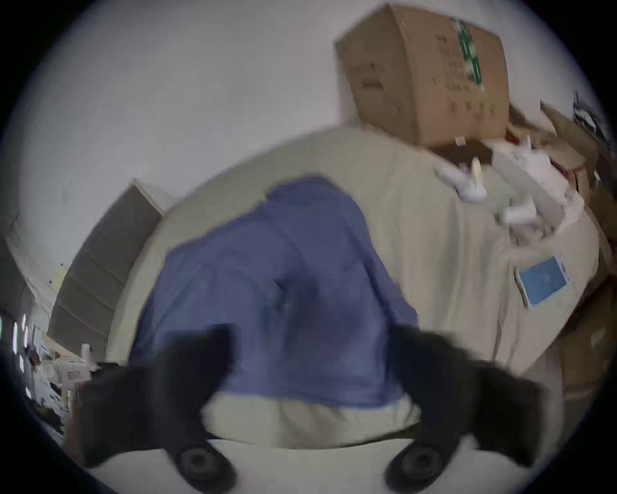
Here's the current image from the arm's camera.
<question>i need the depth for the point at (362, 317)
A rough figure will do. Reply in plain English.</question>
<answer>About 22 cm.</answer>
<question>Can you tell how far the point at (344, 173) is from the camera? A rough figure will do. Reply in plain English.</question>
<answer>Looks like 47 cm.</answer>
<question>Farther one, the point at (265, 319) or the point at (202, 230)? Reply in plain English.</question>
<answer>The point at (202, 230), it's more distant.</answer>
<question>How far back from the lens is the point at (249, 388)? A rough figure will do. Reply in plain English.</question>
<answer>Its depth is about 20 cm.</answer>
